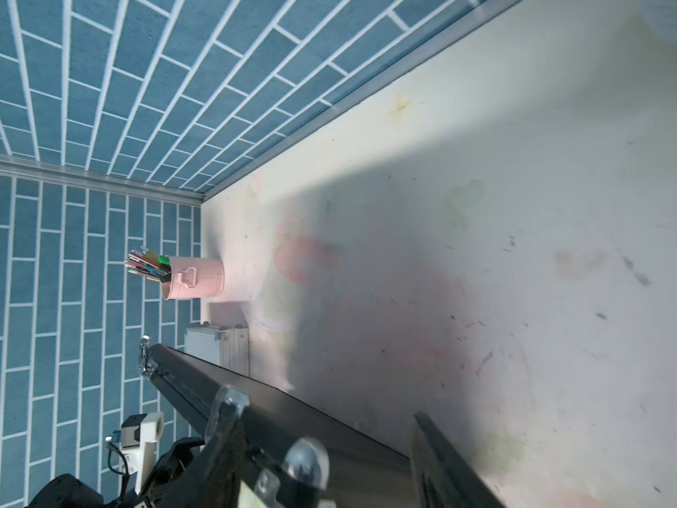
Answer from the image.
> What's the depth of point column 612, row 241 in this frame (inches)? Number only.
8.8
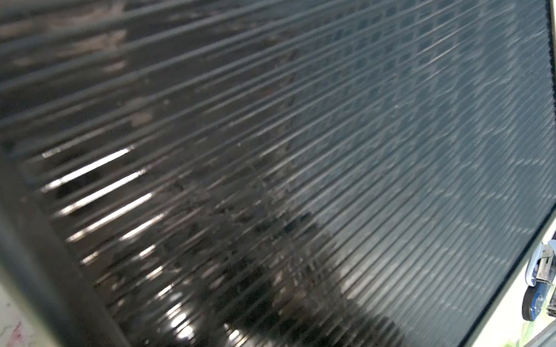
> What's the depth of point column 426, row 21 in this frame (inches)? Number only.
5.7
